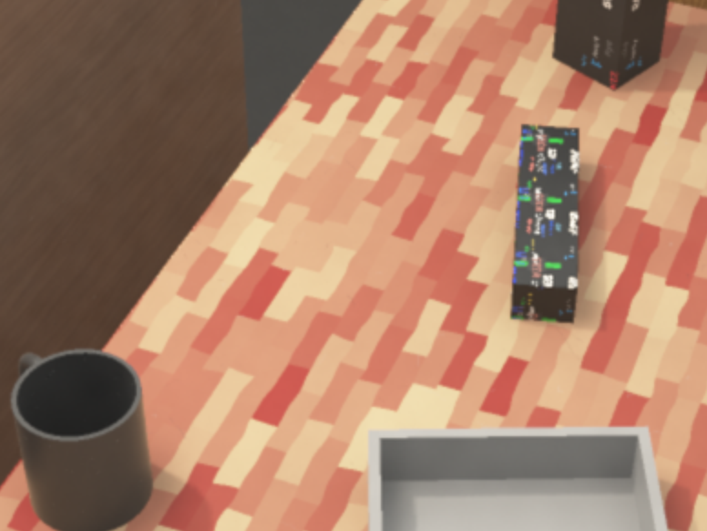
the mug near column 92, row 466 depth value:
1.05 m.
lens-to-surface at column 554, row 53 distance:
1.50 m.
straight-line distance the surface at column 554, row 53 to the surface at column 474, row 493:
0.53 m.
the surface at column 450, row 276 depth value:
1.28 m.
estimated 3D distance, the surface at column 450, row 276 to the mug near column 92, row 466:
0.35 m.
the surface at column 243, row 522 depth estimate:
1.10 m.
